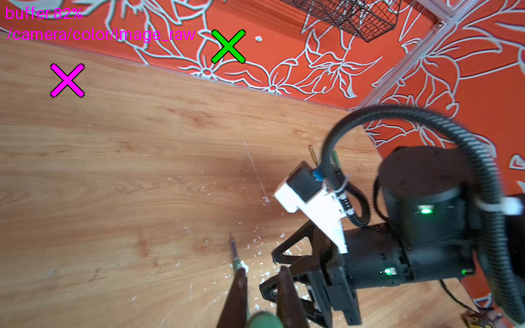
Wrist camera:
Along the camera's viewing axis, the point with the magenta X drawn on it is 0.405 metres out.
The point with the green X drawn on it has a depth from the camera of 0.563 metres.
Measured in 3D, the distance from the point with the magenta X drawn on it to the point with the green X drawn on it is 0.371 metres.
